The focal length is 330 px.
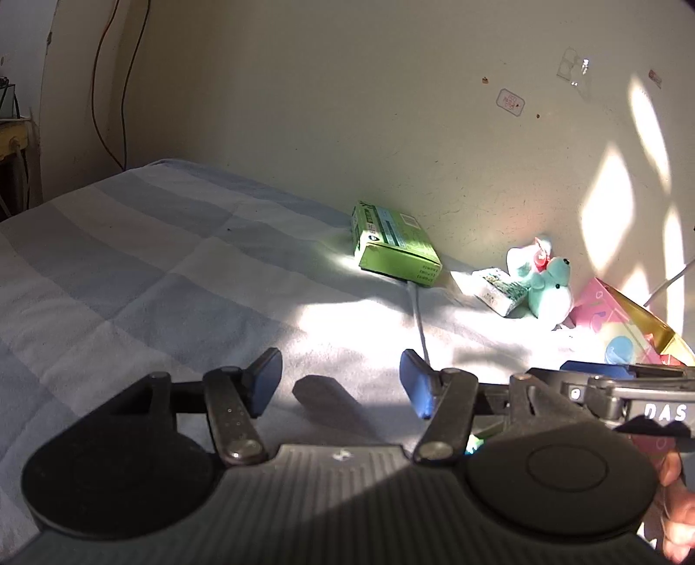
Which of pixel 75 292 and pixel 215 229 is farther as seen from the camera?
pixel 215 229

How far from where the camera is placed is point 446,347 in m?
0.23

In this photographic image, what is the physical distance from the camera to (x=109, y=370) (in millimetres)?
132

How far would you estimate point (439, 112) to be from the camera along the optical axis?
32.3 cm

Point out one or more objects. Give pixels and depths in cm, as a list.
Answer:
- checked bed sheet [152, 270]: 20.5 cm

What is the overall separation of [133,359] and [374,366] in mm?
142

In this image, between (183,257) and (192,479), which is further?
(183,257)

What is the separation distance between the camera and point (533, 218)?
0.36 m

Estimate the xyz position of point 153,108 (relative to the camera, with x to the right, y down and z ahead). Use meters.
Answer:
(-0.270, -0.249, 0.368)

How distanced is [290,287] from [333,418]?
4.34 inches

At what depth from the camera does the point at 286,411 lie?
0.15 metres

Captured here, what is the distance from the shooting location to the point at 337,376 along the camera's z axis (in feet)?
0.60

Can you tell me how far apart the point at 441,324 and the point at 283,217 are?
0.629 ft

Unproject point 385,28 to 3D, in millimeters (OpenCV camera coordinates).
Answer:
(53, -283, 282)

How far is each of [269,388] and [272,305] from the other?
10.1 centimetres

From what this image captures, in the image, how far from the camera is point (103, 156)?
38.3 centimetres

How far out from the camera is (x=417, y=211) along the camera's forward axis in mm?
391

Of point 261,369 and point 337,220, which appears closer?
point 261,369
